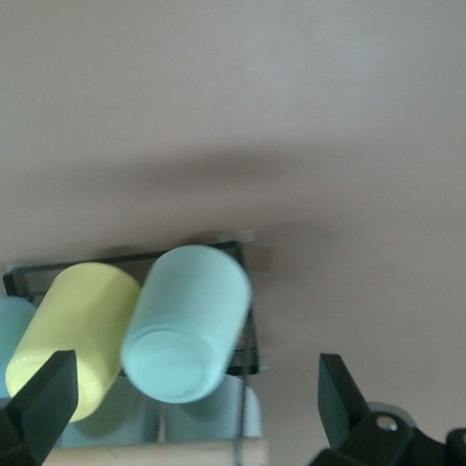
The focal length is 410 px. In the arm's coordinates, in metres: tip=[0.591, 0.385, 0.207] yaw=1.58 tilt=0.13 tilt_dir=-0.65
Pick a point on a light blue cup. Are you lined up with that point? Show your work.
Light blue cup: at (196, 293)
Going straight down, the gripper lands at: (223, 267)
Error right in the picture ≈ -0.013 m
Error up in the picture ≈ -0.005 m
Picture right, in the arm's axes = (cos(yaw), sin(yaw)) = (cos(1.58), sin(1.58)) = (-0.009, 1.000)
Picture up, in the arm's axes = (-sin(yaw), cos(yaw)) = (-1.000, -0.009)
Move = error right * picture right + error up * picture up = -0.013 * (-0.009, 1.000) + (-0.005) * (-1.000, -0.009) = (0.005, -0.013) m
New position = tip + move = (0.591, 0.385) + (0.005, -0.013) = (0.596, 0.372) m
Distance to move = sqrt(0.005^2 + (-0.013)^2) = 0.014 m
Lined up (within 0.02 m)? 0.014 < 0.02, so yes
